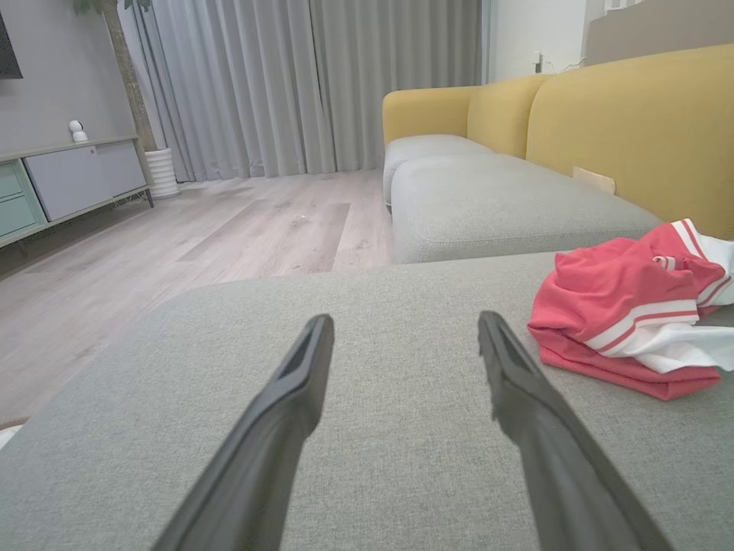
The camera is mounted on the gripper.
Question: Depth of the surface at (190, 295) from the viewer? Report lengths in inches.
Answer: about 20.8 inches

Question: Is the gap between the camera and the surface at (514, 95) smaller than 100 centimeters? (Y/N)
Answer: N

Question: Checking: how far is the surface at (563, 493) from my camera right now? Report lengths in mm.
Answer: about 58 millimeters

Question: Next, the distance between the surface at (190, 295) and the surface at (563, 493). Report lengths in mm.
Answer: about 543 millimeters

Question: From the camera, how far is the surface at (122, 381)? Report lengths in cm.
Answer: about 35.7 centimeters

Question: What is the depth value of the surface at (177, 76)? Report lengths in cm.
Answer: about 359.4 centimeters

